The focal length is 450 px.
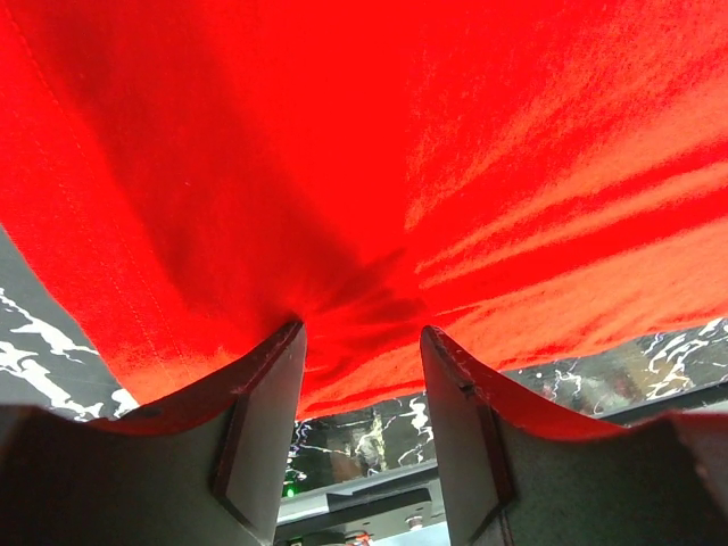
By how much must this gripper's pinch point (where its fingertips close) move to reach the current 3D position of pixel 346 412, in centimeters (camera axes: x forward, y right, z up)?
(5.4, -0.7, -4.3)

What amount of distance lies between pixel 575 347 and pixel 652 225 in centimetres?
6.9

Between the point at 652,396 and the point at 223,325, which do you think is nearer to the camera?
the point at 223,325

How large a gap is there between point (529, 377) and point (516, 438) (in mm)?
179

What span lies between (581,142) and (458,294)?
0.060 metres

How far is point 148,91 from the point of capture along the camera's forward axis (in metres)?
0.088

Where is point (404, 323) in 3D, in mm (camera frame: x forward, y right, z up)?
(157, 14, -16)

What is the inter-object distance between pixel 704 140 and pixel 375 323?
11.5 cm

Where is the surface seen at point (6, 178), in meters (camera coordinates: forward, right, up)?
(0.093, -0.076, 0.021)

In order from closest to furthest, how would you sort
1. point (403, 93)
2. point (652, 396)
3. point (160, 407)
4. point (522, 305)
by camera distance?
point (160, 407) → point (403, 93) → point (522, 305) → point (652, 396)

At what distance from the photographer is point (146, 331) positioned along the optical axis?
13.4 centimetres

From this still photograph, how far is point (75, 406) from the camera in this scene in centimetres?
15.4

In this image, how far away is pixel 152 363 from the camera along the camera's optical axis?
0.474 ft

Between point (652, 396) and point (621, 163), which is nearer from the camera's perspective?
point (621, 163)

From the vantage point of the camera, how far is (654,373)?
259mm

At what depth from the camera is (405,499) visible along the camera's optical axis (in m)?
0.325

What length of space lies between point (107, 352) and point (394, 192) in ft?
0.330

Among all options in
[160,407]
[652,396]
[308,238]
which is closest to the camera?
[160,407]

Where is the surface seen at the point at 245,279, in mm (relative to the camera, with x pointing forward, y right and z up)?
(128, -35, -1)

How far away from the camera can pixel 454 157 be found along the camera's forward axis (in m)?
0.115

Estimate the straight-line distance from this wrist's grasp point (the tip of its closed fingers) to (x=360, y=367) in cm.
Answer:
2.3

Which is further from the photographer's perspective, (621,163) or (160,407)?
(621,163)

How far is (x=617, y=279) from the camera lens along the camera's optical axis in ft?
0.560

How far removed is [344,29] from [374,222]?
0.051 metres

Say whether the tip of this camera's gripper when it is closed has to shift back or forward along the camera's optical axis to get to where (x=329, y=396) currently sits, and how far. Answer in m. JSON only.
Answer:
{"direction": "forward", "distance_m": 0.031}

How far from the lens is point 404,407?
0.706 feet

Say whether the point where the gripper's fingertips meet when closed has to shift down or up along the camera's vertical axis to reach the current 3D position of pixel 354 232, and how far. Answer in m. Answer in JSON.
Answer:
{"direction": "up", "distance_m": 0.032}
